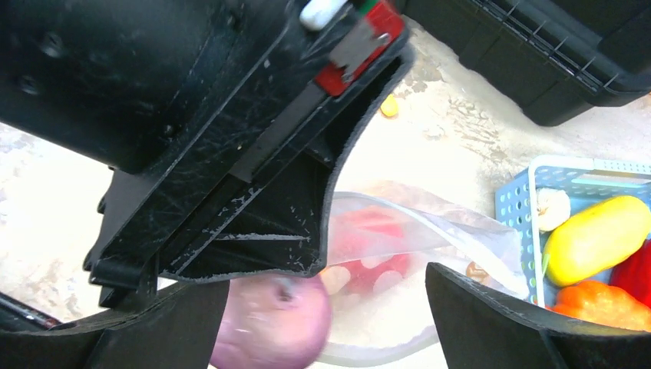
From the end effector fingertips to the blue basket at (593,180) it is 34 cm.
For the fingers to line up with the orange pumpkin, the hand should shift 25 cm to the right.
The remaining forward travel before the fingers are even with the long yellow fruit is 12 cm.
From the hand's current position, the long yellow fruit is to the right.
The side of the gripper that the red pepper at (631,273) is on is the right.
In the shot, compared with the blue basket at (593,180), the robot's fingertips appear lower.
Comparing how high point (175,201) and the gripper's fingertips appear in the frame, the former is higher.
